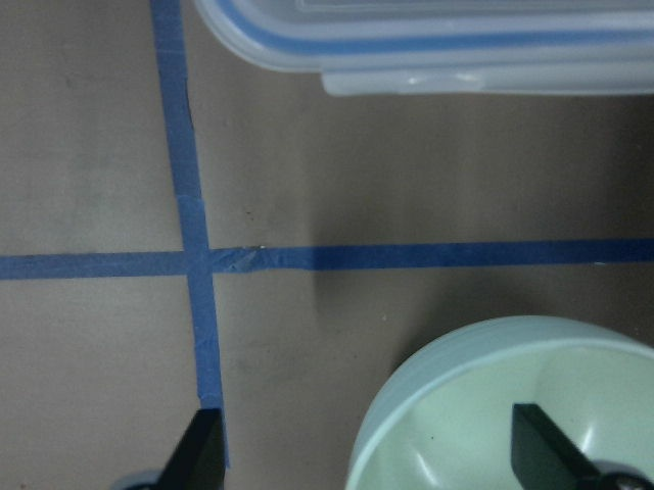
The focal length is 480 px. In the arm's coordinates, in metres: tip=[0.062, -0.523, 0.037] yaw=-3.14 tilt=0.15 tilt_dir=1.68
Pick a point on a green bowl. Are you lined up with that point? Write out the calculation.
Green bowl: pixel (491, 408)
Going straight down, the gripper lands at: (364, 415)
Error right in the picture ≈ 0.058 m
Error up in the picture ≈ -0.025 m
Picture right, in the arm's axes = (cos(yaw), sin(yaw)) = (cos(-3.14), sin(-3.14)) = (-1.000, -0.002)
Picture up, in the arm's axes = (-sin(yaw), cos(yaw)) = (0.002, -1.000)
Move = error right * picture right + error up * picture up = 0.058 * (-1.000, -0.002) + (-0.025) * (0.002, -1.000) = (-0.058, 0.025) m
Goal = tip + move = (0.062, -0.523) + (-0.058, 0.025) = (0.004, -0.498) m
Length of the move = sqrt((-0.058)^2 + 0.025^2) = 0.063 m
Lined up (within 0.02 m)? 0.063 >= 0.02, so no
